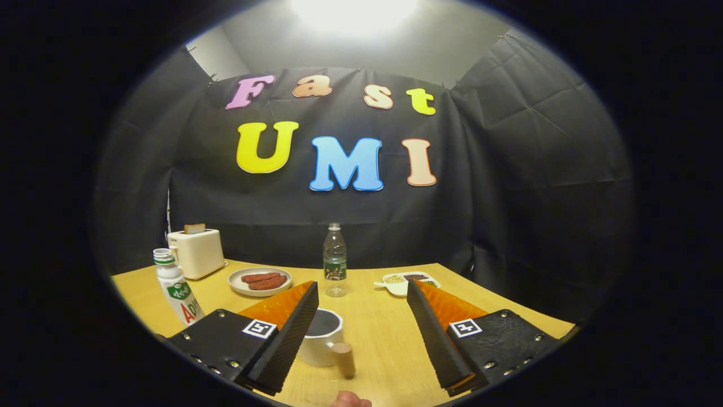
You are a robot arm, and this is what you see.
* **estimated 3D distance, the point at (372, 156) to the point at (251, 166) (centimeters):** 62.1
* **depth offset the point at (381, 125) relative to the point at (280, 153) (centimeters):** 13.6
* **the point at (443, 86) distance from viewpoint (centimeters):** 105.3
